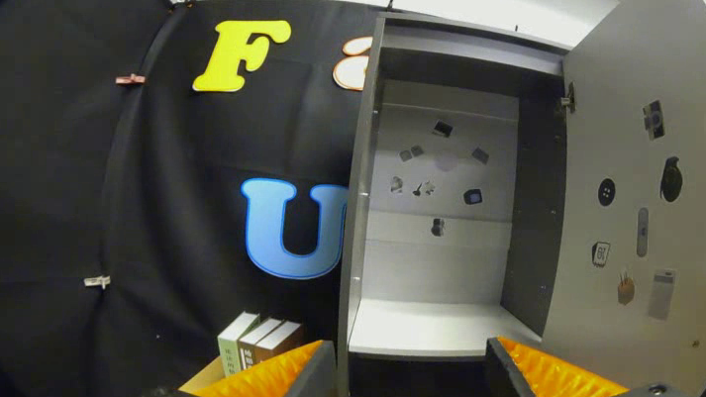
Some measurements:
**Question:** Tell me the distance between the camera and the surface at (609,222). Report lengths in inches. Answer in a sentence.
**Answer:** The z-distance from the camera to the surface at (609,222) is 12.8 inches.

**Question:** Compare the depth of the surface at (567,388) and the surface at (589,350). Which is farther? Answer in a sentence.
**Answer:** Of the surface at (567,388) and the surface at (589,350), the more remote from the camera is the surface at (589,350).

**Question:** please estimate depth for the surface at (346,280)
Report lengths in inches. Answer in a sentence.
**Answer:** The surface at (346,280) lies at roughly 18.1 inches from the camera.

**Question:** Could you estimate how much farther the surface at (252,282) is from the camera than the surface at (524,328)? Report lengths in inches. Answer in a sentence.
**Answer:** The surface at (252,282) sits deeper in the scene than the surface at (524,328), by 12.9 inches.

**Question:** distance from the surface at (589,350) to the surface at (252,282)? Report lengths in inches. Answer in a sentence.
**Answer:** Measured point to point, the surface at (589,350) and the surface at (252,282) are 32.4 inches apart.

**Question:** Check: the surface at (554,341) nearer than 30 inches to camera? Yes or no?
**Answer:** Yes.

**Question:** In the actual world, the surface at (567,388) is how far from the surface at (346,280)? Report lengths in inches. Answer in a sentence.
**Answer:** As the crow flies, the surface at (567,388) to the surface at (346,280) is 15.7 inches.

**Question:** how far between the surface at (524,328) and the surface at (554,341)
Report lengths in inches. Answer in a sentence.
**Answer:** The vector from the surface at (524,328) to the surface at (554,341) has a length of 5.3 inches.

